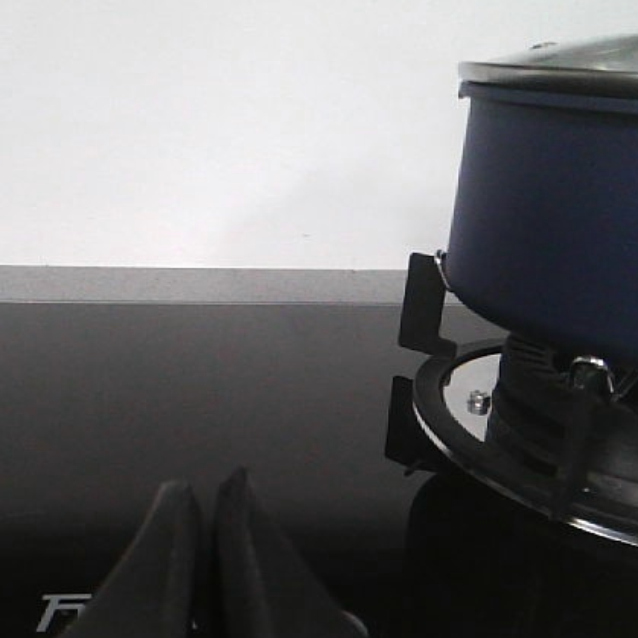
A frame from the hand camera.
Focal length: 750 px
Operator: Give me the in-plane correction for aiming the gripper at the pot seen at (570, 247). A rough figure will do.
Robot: Right by 0.12 meters, then up by 0.01 meters.
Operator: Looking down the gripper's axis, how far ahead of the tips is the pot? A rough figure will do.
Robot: 0.14 meters.
